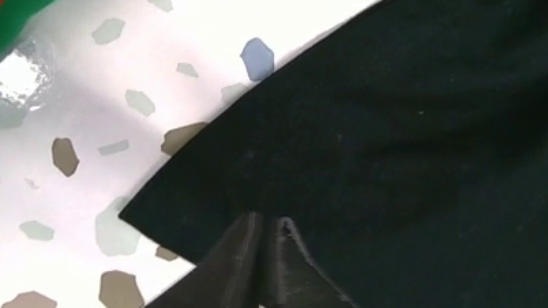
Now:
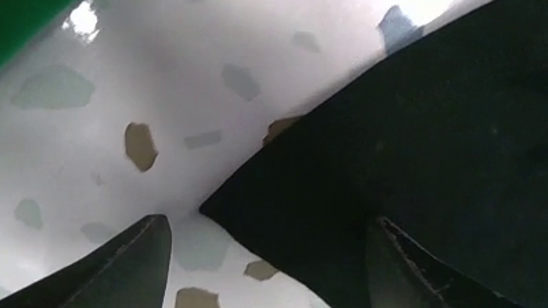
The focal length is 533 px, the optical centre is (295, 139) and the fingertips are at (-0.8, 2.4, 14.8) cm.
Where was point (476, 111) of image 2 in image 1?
[321, 121]
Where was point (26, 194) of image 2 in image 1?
out of view
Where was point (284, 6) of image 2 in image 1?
[167, 44]
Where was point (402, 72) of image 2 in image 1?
[263, 98]
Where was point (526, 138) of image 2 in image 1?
[362, 140]
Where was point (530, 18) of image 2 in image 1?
[351, 50]
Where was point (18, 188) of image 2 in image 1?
out of view
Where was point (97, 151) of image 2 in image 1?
[30, 162]
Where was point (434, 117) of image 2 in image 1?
[291, 126]
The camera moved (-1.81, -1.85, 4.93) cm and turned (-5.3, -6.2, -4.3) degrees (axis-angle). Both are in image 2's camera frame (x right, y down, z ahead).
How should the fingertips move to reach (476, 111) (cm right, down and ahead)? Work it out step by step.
In image 1: (321, 121)
Lens distortion: small
Corrected for the turn = (321, 121) rotated by (5.3, 6.2, 4.3) degrees = (383, 75)
Shift in x = 383 - 476 = -93 px
Pixels from centre = 383 - 295 = 88 px
Depth = (focal length * move right - pixels from centre * move ahead) / shift = (533 * (-1.81) - 88 * 4.93) / (-93) = (-964.73 - 433.84) / (-93) = -1398.57 / (-93) = 15.0 cm
Right of the camera = (x - centre x) * depth / focal length = (476 - 295) * 15.0 / 533 = 5.1 cm
Down from the camera = (y - centre y) * depth / focal length = (111 - 139) * 15.0 / 533 = -0.8 cm
Offset = (right, down, depth) - fingertips = (5.1, -0.8, 15.0) - (-0.8, 2.4, 14.8) = (5.9, -3.2, 0.2) cm
Would the fingertips close on that exact spot? no
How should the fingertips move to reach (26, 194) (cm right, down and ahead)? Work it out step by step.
In image 1: out of view, so can't triangulate
Depth by eye ≈ 14.3 cm
Right of the camera = (x - centre x) * depth / focal length = (26 - 295) * 14.3 / 533 = -7.2 cm
Down from the camera = (y - centre y) * depth / focal length = (194 - 139) * 14.3 / 533 = 1.5 cm
Offset = (right, down, depth) - fingertips = (-7.2, 1.5, 14.3) - (-0.8, 2.4, 14.8) = (-6.4, -0.9, -0.5) cm
Would the fingertips close on that exact spot? no
